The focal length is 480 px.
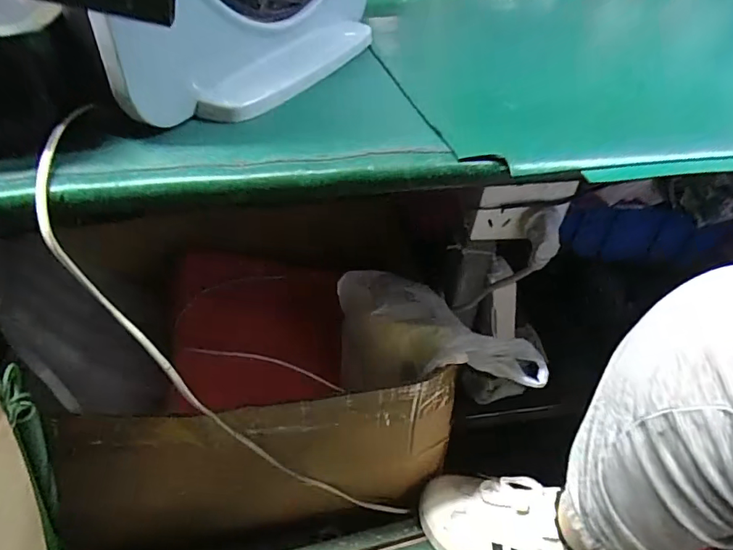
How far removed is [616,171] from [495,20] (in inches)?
21.85

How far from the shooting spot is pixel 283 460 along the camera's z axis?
1.630 feet

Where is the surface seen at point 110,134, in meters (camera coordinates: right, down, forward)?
(-0.178, -0.098, 0.333)

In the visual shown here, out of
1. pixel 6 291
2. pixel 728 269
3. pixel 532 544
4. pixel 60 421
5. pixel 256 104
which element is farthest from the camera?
pixel 532 544

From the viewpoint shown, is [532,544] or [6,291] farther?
[532,544]

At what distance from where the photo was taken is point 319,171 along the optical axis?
310 millimetres

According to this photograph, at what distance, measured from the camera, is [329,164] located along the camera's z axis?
313mm

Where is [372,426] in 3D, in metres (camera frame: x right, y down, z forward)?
(0.007, 0.160, 0.501)

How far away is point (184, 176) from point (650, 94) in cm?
102.3

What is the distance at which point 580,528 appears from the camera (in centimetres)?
42.2

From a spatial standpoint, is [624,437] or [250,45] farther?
[250,45]

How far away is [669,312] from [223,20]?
0.38 m

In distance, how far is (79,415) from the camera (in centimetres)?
42.3

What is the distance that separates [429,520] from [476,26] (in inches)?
28.60

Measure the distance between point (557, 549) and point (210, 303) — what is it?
50.1 centimetres

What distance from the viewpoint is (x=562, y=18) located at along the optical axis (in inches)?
32.91

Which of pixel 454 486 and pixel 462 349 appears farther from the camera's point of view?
pixel 454 486

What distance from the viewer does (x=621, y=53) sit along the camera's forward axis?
94.5 centimetres

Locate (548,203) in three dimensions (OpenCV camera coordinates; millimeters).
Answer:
(158, -62, 414)

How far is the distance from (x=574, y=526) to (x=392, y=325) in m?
0.25

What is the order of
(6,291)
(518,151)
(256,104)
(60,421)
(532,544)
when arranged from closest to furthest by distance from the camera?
(256,104), (60,421), (6,291), (532,544), (518,151)

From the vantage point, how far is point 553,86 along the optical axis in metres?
0.96

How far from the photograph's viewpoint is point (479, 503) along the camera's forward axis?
566 millimetres
